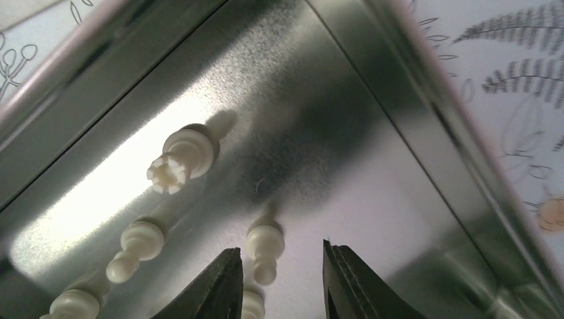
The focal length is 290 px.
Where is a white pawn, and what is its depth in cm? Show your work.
Position in the image: (141, 239)
Edges: (106, 270), (158, 228)
Span in pixels = √((158 - 106)² + (270 - 228)²) = 67 px
Actual span ≈ 2.3 cm
Depth = focal length × actual span / span in pixels = 290 × 2.3 / 67 = 10.0 cm
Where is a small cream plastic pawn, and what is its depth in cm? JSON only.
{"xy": [251, 300], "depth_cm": 12.0}
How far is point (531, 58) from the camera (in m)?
0.108
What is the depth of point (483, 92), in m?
0.111
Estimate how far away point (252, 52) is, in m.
0.099
